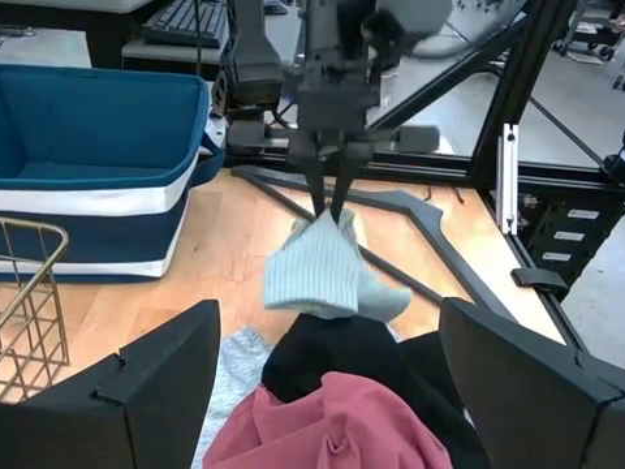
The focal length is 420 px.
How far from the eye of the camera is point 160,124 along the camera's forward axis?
0.565m

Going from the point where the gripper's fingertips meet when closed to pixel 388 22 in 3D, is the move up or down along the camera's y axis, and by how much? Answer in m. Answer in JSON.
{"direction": "up", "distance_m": 0.167}

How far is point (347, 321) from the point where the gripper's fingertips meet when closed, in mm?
213

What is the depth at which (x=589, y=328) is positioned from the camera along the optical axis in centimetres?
168.8

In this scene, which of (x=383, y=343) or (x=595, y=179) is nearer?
(x=383, y=343)

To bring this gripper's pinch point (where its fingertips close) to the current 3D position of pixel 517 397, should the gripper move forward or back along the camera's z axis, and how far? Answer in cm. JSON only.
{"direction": "back", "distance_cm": 3.2}

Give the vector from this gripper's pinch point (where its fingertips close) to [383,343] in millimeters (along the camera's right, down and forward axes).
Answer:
(45, 55, 185)

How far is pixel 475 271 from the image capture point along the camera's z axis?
0.504 m

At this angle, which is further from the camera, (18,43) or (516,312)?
(18,43)

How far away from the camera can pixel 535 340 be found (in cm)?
8.1

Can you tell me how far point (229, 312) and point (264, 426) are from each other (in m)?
0.162

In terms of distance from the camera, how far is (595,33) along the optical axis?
4713 millimetres

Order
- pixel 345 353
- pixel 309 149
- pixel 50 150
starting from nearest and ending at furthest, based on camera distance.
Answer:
pixel 345 353, pixel 309 149, pixel 50 150

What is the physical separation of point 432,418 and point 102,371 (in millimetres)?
287

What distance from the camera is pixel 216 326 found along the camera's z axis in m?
0.098

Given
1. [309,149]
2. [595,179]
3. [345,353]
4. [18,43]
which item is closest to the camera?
[345,353]

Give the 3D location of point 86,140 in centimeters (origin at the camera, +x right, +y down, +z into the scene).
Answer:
(-31.3, -13.1, 56.6)

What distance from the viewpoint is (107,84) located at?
0.537 m

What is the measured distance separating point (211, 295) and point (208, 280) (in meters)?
0.022

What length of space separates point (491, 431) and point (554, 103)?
4.290 m

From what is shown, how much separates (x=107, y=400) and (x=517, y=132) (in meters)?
0.653

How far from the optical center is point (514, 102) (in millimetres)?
584

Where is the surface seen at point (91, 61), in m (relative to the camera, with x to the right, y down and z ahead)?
(-0.477, -0.373, 0.883)

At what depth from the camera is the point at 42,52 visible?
331.5 cm

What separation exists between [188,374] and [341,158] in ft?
1.001

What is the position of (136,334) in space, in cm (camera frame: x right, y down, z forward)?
(-16.2, 9.1, 37.6)
